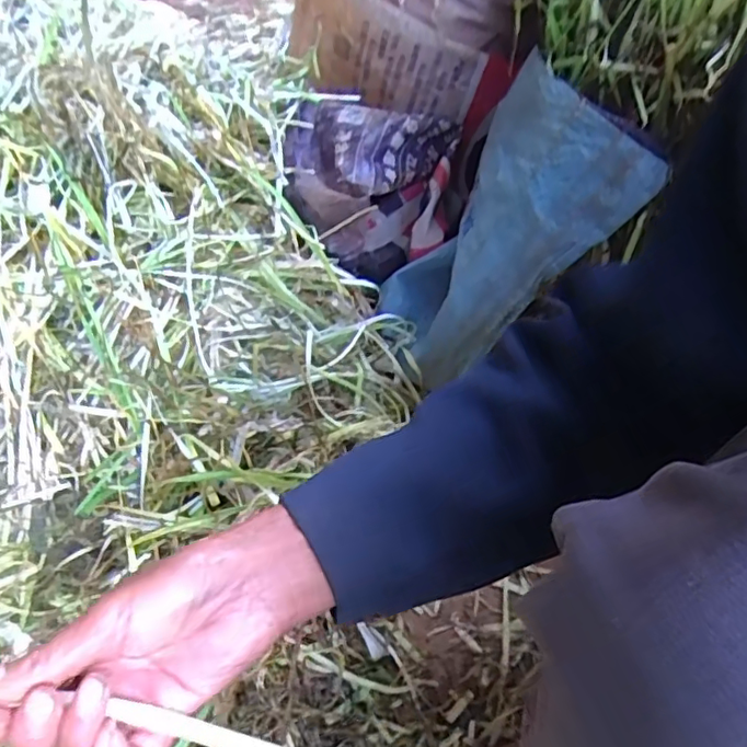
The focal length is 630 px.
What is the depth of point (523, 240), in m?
0.619
